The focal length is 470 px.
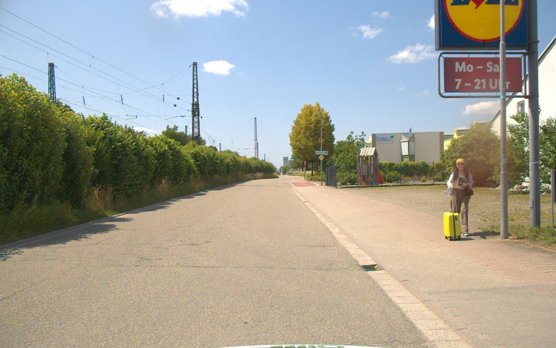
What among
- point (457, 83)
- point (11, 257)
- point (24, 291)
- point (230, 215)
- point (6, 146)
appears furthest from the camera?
point (230, 215)

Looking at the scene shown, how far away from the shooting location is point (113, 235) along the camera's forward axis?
35.2ft

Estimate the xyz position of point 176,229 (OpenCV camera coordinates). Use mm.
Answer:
(-2758, 1429, 12119)

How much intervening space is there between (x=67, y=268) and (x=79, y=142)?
27.9 ft

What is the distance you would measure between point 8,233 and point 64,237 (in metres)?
1.10

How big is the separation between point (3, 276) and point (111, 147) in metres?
12.0

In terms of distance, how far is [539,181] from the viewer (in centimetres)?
991

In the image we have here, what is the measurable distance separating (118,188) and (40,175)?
663 centimetres

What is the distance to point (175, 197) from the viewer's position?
81.8 ft

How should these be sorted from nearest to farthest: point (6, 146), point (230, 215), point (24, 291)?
point (24, 291) < point (6, 146) < point (230, 215)

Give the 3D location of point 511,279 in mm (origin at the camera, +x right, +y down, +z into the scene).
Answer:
(3049, 1378, 6235)

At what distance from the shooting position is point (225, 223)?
44.2 feet

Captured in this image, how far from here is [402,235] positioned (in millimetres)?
10328

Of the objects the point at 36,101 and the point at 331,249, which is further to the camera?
the point at 36,101

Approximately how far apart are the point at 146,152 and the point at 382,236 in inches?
636

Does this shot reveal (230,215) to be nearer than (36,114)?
No

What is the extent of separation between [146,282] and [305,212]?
11203 mm

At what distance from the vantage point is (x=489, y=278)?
638cm

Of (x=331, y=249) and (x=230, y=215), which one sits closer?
(x=331, y=249)

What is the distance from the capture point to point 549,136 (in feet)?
66.0

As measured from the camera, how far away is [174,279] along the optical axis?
21.1 ft

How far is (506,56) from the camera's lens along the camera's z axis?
32.3ft

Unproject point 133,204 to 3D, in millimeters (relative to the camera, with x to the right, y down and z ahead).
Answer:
(-6093, 1269, 19040)
